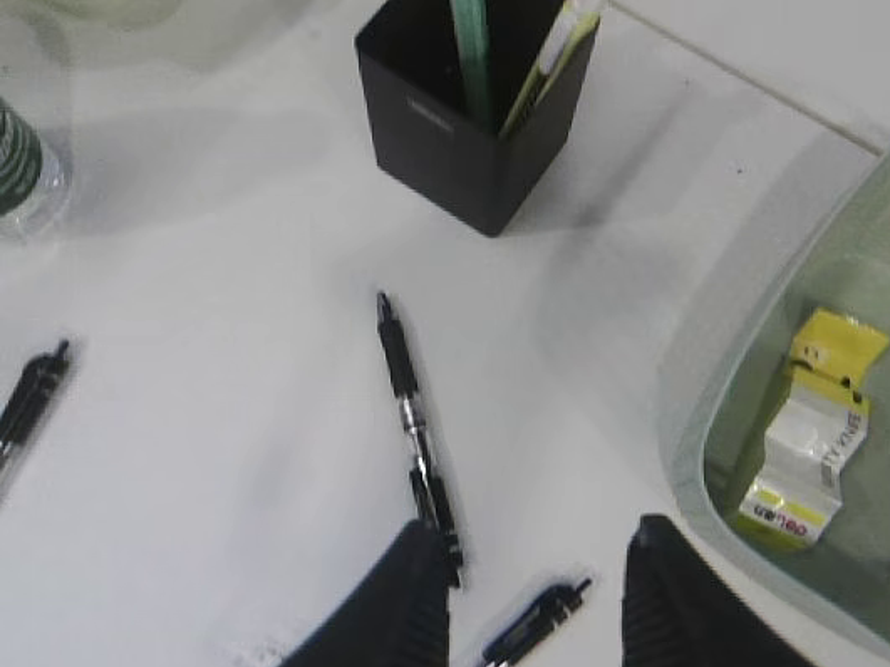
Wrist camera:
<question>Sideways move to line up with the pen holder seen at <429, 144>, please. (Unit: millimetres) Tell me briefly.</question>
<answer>39 millimeters to the left.</answer>
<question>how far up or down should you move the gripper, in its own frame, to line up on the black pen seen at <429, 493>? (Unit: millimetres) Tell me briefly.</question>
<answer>Move 133 millimeters down.</answer>
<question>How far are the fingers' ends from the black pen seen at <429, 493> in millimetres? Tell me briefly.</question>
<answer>259 millimeters.</answer>
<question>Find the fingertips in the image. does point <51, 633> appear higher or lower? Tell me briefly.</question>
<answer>Point <51, 633> is lower in the image.</answer>
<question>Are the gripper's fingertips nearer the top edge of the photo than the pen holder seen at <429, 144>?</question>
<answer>No.</answer>
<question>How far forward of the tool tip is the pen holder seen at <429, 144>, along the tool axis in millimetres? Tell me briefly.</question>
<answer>Around 269 millimeters to go.</answer>
